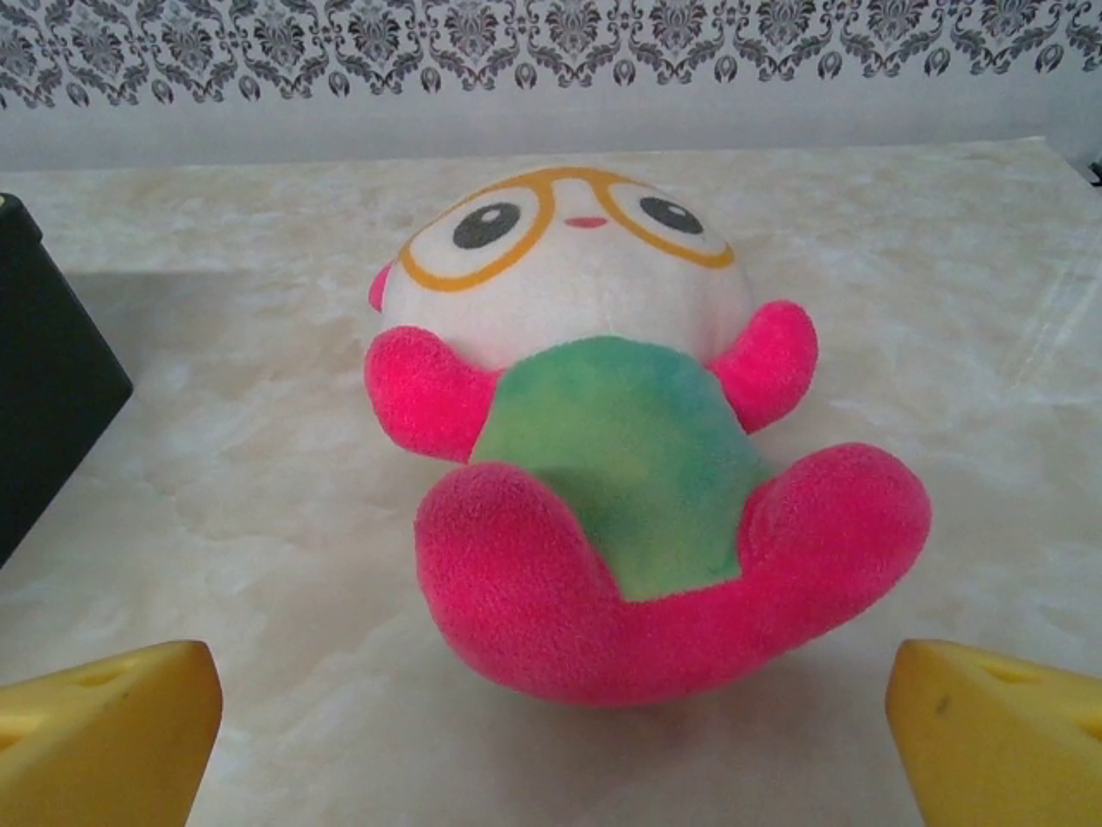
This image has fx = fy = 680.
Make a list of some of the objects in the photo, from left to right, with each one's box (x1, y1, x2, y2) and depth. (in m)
- black box: [0, 193, 133, 565], 0.245 m
- pink plush toy: [365, 167, 932, 706], 0.175 m

